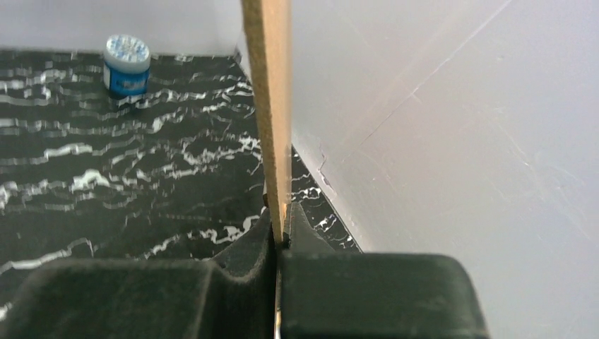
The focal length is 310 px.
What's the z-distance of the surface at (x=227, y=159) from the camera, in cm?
From the viewpoint of this photo, the surface at (x=227, y=159) is 52 cm away.
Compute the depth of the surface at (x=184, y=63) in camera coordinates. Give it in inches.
The camera sees the surface at (x=184, y=63) at a depth of 24 in.
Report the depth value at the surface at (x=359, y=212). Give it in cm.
Seen from the camera, the surface at (x=359, y=212) lies at a depth of 55 cm.
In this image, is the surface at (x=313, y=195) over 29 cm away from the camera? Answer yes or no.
yes
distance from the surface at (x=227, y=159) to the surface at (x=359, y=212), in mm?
The distance from the surface at (x=227, y=159) to the surface at (x=359, y=212) is 250 mm.
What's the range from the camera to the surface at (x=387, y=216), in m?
In camera coordinates, the surface at (x=387, y=216) has a depth of 0.51 m.
